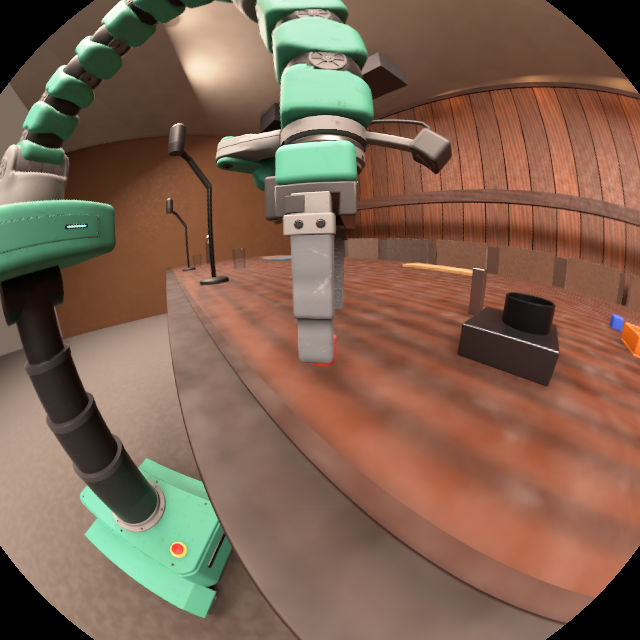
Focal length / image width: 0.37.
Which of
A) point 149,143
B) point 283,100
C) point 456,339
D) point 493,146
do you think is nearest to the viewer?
point 283,100

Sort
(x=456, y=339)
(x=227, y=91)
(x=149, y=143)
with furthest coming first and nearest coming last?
(x=149, y=143) > (x=227, y=91) > (x=456, y=339)

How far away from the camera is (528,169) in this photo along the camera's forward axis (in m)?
1.420

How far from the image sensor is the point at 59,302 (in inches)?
10.12

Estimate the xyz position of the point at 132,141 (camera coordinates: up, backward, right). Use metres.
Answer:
(2.856, -2.124, -3.001)

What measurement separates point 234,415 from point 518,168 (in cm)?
308.5

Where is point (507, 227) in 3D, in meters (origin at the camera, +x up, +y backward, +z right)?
(1.009, -1.862, 2.044)

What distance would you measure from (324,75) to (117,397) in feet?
6.415

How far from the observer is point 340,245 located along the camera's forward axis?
0.231m

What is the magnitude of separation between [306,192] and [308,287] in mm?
49

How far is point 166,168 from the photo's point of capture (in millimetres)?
2671

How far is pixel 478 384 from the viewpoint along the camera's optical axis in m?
0.146

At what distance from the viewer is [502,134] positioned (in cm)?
147.3

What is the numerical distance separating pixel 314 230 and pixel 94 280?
4.219 meters

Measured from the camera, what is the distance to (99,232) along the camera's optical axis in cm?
27.1

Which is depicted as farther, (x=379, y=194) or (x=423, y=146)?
(x=379, y=194)

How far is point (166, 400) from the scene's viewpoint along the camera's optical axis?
1247 millimetres

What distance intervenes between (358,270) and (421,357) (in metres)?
0.712

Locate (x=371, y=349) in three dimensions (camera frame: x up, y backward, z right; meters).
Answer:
(-0.028, -0.218, 0.049)

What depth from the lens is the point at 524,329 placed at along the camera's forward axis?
0.506ft

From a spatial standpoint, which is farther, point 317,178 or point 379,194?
point 379,194

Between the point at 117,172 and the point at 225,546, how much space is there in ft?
14.693

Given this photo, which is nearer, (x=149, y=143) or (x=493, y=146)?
(x=493, y=146)
